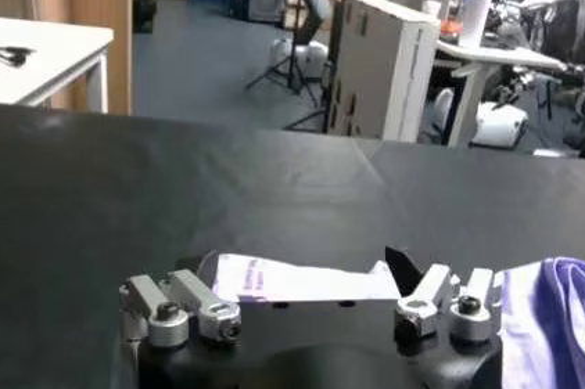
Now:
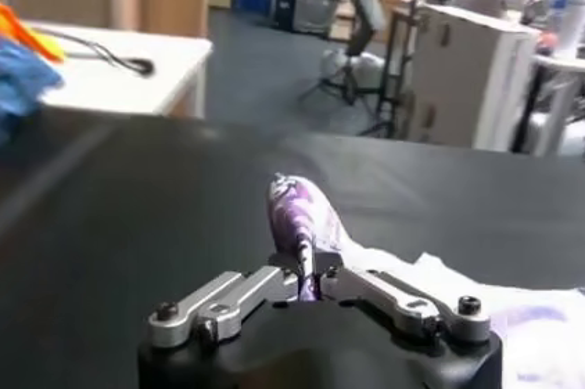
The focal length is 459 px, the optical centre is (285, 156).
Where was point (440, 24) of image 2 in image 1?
[359, 13]
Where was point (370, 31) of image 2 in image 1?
[318, 20]
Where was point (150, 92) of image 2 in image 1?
[18, 81]
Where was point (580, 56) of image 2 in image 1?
[485, 45]
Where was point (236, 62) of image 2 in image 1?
[185, 52]
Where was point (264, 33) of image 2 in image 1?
[218, 22]
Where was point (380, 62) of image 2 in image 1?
[326, 51]
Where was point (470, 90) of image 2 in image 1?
[381, 79]
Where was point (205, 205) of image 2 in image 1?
[3, 192]
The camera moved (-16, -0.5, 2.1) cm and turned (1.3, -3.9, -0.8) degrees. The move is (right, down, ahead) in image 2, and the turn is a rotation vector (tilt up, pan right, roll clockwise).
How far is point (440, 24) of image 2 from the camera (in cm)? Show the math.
Same point in image 1: (359, 13)
Lens distortion: small
With the camera's turn undone = (359, 13) rotated by (-1.3, 3.9, 0.8) degrees = (393, 24)
Shift in x = 393 − 440 = -47 px
Pixels from centre = 393 − 285 = 108 px
Depth = (focal length × move right − pixels from centre × move ahead) ÷ shift = (459 × (-16) − 108 × 2.1) ÷ (-47) = (-7344 − 226.8) ÷ (-47) = -7570.8 ÷ (-47) = 161.1 cm
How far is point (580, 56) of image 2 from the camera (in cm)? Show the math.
Same point in image 1: (485, 45)
Lens distortion: small
With the camera's turn undone = (485, 45) rotated by (-1.3, 3.9, 0.8) degrees = (524, 56)
Shift in x = 524 − 580 = -56 px
Pixels from centre = 524 − 285 = 239 px
Depth = (focal length × move right − pixels from centre × move ahead) ÷ shift = (459 × (-16) − 239 × 2.1) ÷ (-56) = (-7344 − 501.9) ÷ (-56) = -7845.9 ÷ (-56) = 140.1 cm
